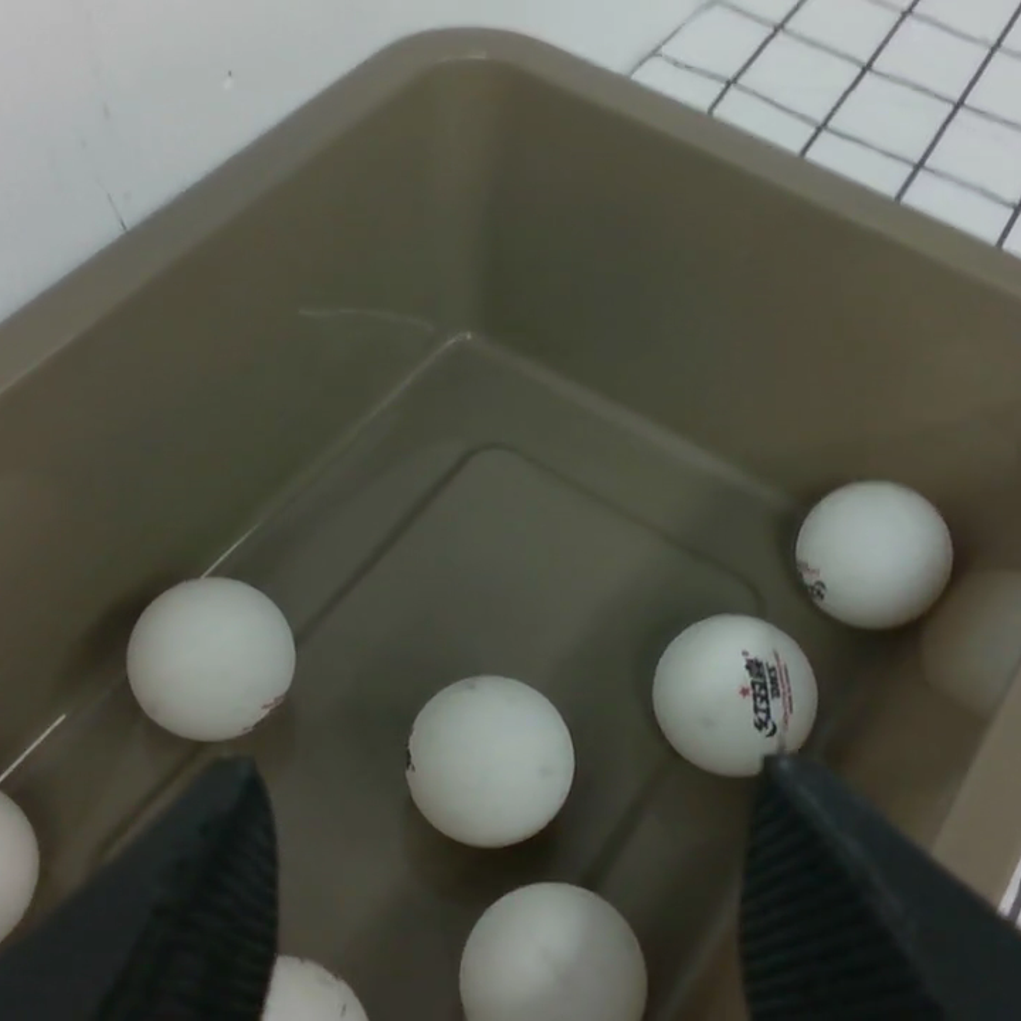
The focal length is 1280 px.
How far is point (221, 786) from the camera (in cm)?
10.7
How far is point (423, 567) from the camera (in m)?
0.362
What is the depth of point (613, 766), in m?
0.329
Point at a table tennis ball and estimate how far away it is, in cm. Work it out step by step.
Pixel: (489, 753)
Edge pixels: (490, 677), (490, 847)
Size in pixels = 847 - 677 = 170 px
Real size ≈ 3.9 cm
Distance = focal length × real size / size in pixels = 1280 × 3.9 / 170 = 29.4 cm
